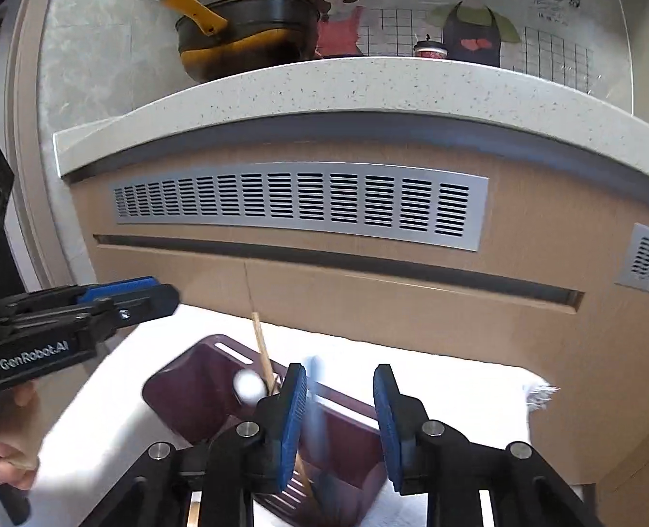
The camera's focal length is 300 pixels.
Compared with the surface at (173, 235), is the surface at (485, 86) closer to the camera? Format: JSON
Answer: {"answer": true}
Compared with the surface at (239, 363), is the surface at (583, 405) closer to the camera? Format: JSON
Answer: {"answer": false}
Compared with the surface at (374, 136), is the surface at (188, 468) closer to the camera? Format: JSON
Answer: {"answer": true}
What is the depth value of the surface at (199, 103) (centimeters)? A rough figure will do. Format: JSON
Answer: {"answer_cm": 29}
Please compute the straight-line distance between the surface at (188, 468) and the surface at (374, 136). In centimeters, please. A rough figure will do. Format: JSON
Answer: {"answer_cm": 29}
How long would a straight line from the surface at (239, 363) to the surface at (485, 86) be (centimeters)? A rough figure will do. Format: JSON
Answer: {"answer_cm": 31}
